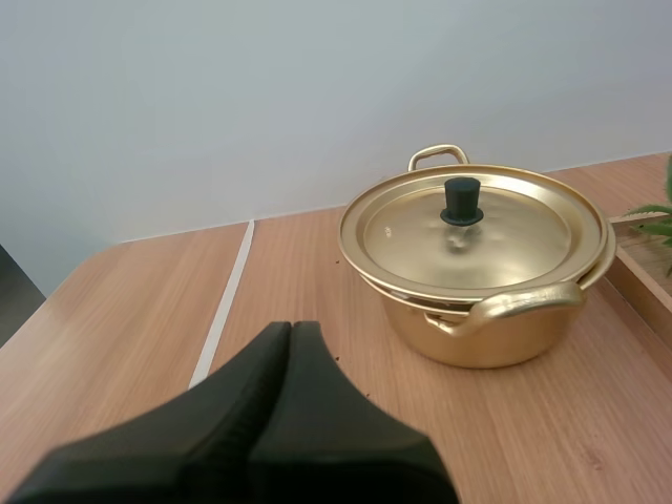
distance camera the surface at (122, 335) 0.360 meters
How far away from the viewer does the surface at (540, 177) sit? 0.305 meters
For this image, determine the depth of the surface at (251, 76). 0.410 meters
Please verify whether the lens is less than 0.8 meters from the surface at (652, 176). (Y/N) Y
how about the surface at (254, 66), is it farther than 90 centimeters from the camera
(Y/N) N
